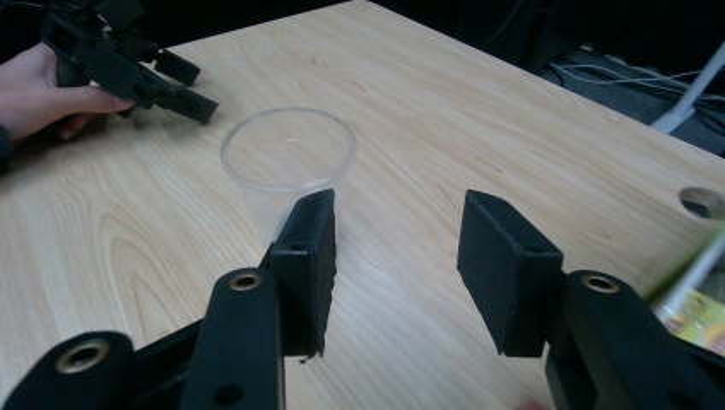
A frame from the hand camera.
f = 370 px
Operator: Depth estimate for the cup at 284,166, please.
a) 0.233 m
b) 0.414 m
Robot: a
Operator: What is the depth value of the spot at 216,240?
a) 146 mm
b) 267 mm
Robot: b
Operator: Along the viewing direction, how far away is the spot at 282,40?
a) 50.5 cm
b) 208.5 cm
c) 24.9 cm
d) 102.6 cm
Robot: a
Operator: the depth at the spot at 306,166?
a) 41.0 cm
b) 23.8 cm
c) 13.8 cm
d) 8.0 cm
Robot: b
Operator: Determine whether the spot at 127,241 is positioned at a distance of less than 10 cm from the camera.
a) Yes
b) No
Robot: b
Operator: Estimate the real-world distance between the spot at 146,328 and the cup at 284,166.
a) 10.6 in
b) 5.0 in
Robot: b
